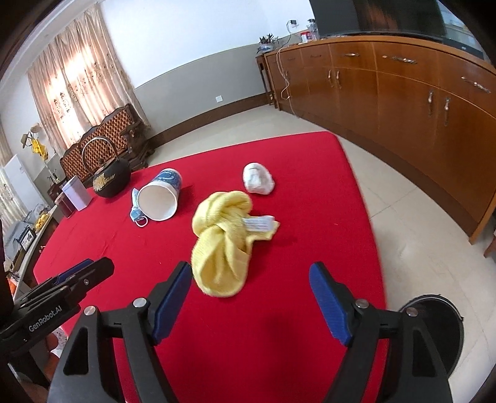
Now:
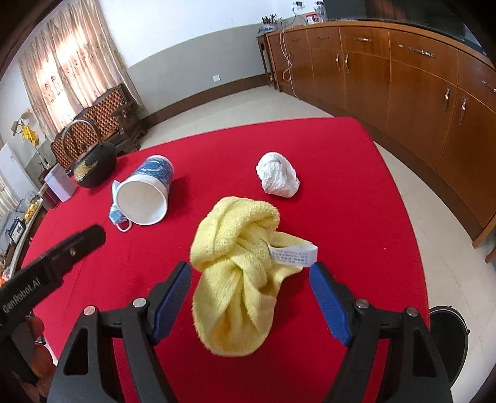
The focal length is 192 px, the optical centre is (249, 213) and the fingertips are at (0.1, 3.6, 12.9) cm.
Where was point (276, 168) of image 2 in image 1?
[254, 173]
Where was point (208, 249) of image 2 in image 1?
[203, 219]
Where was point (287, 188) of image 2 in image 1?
[263, 187]
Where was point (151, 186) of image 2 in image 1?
[166, 189]
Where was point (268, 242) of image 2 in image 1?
[242, 216]
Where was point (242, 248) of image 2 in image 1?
[224, 219]
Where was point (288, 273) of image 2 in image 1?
[257, 238]
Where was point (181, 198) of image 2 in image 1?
[187, 201]
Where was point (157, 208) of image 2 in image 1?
[169, 208]
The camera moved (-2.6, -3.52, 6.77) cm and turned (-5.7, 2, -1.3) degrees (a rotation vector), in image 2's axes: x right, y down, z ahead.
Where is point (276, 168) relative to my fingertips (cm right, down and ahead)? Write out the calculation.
Same point in image 1: (254, 173)
Lens distortion: small
Corrected for the turn = (254, 173) rotated by (5.7, -2, 1.3) degrees = (248, 153)
Shift in x = 248 - 276 = -28 px
Pixels from centre = 248 - 249 = -1 px
Depth = (focal length * move right - pixels from centre * move ahead) / shift = (192 * (-2.6) - (-1) * 6.77) / (-28) = (-499.2 - (-6.77)) / (-28) = -492.43 / (-28) = 17.6 cm
Right of the camera ≈ 2.6 cm
Down from the camera ≈ -4.3 cm
Offset = (right, down, depth) - fingertips = (2.6, -4.3, 17.6) - (0.1, 3.6, 12.9) = (2.5, -7.9, 4.7) cm
Would the fingertips close on that exact spot? no
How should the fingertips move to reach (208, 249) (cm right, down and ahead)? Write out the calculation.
Same point in image 1: (203, 219)
Lens distortion: small
Corrected for the turn = (203, 219) rotated by (5.7, -2, 1.3) degrees = (196, 199)
Shift in y = 199 - 249 = -50 px
Pixels from centre = 199 - 213 = -14 px
Depth = (focal length * move down - pixels from centre * move ahead) / shift = (192 * (-3.52) - (-14) * 6.77) / (-50) = (-675.84 - (-94.78)) / (-50) = -581.06 / (-50) = 11.6 cm
Right of the camera = (x - centre x) * depth / focal length = (208 - 249) * 11.6 / 192 = -2.5 cm
Down from the camera = (y - centre y) * depth / focal length = (249 - 213) * 11.6 / 192 = 2.2 cm
Offset = (right, down, depth) - fingertips = (-2.5, 2.2, 11.6) - (0.1, 3.6, 12.9) = (-2.6, -1.4, -1.3) cm
Would the fingertips close on that exact spot? maybe
